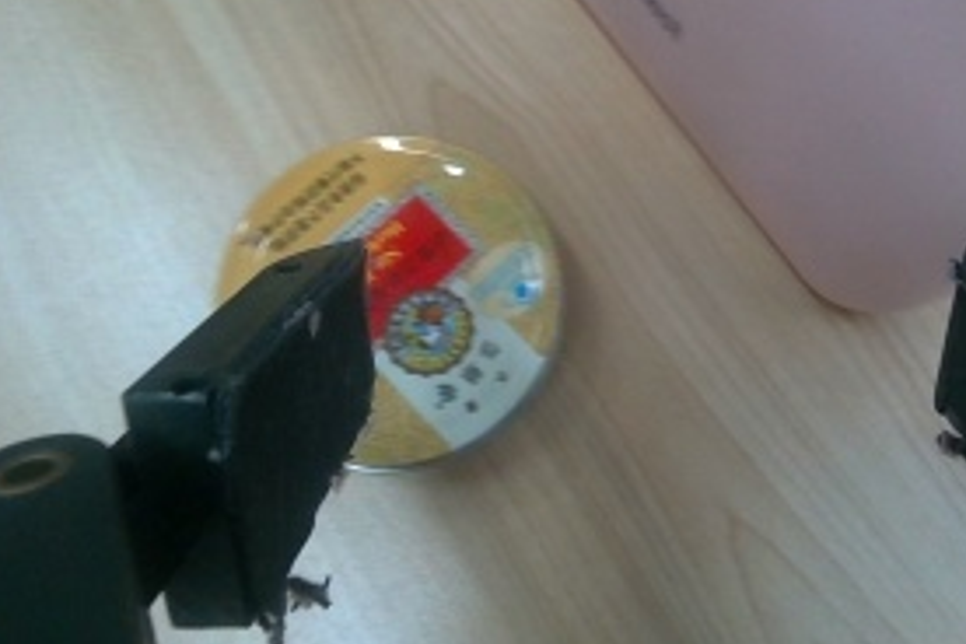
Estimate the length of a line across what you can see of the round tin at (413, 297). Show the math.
Real size ≈ 6.8 cm
Edge pixels: (306, 162), (506, 414)
Size in the image = √((506 - 306)² + (414 - 162)²) = 322 px
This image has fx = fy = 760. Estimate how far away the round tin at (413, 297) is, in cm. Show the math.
Distance from the camera = focal length · real size / size in the image = 760 · 6.8 / 322 = 16.0 cm
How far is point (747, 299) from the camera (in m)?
0.185
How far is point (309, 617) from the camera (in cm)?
15.7
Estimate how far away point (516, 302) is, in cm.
15.7
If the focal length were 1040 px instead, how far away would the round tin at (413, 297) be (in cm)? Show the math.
Distance from the camera = focal length · real size / size in the image = 1040 · 6.8 / 322 = 22.0 cm
